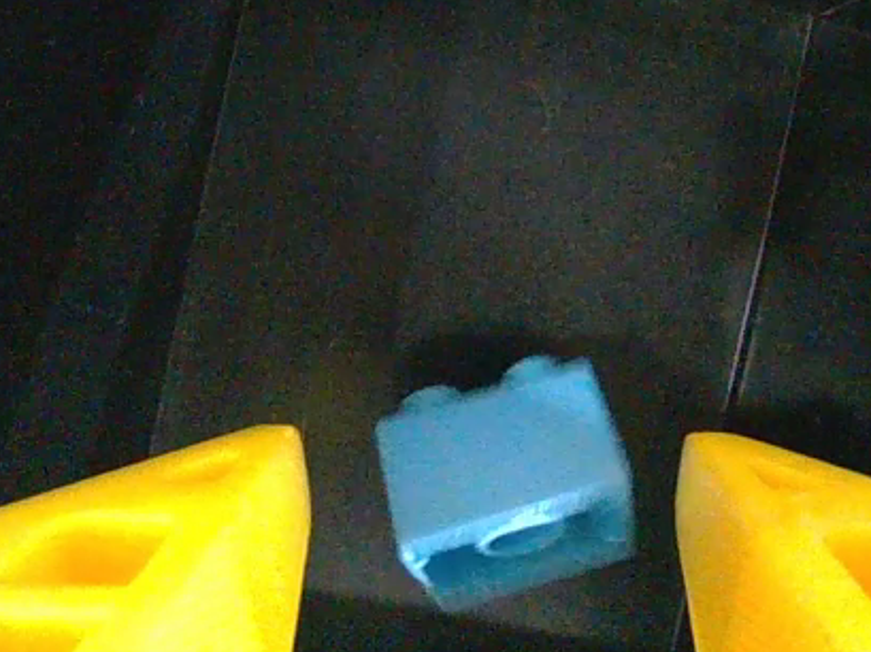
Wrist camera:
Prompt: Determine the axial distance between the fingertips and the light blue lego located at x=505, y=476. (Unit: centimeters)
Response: Something like 1.2 centimeters.

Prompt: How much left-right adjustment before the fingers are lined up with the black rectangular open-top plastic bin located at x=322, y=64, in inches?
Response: It comes to 1.2 inches to the left.

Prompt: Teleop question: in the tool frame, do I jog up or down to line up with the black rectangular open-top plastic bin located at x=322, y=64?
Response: The gripper should go up.

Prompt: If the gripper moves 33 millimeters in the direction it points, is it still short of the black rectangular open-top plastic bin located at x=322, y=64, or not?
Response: Yes.

